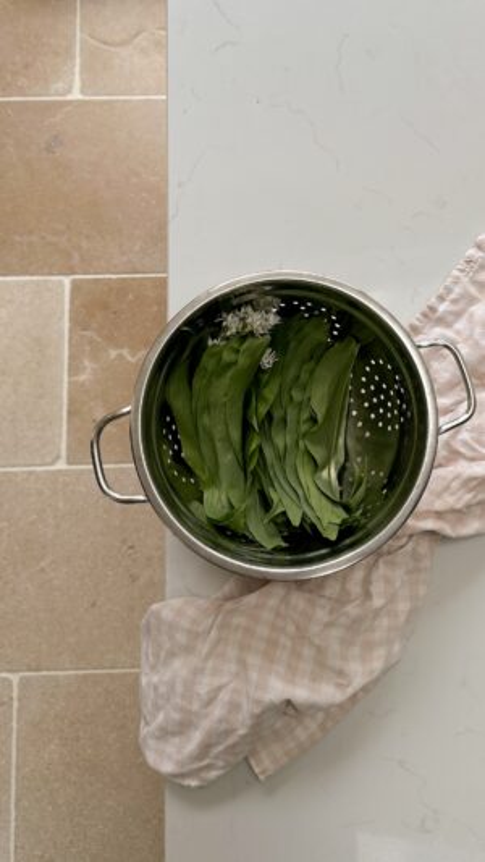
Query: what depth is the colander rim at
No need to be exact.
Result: about 1.1 metres
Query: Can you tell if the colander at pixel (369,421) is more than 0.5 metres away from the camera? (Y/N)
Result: Y
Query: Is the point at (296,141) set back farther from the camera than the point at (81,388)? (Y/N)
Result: N
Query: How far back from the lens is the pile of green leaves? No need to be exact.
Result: about 1.2 metres
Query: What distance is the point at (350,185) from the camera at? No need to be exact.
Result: about 1.3 metres
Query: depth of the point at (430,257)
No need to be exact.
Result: about 1.3 metres
